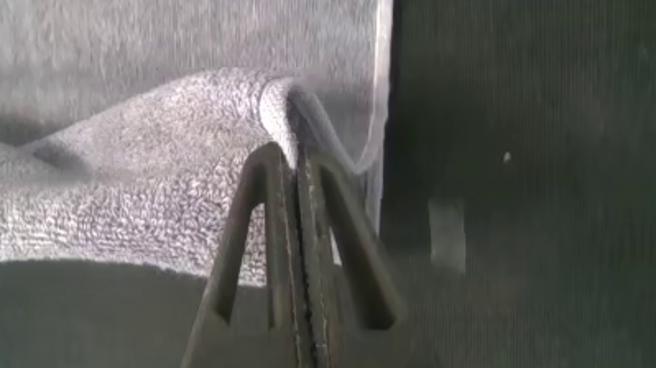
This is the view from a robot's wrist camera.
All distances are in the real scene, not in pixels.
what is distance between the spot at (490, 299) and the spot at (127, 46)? 19.5 cm
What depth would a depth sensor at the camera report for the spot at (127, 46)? 23.7 cm
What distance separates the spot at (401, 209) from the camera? 23.4 cm
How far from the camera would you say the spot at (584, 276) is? 22.5 cm
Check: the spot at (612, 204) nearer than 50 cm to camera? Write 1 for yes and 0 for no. 1
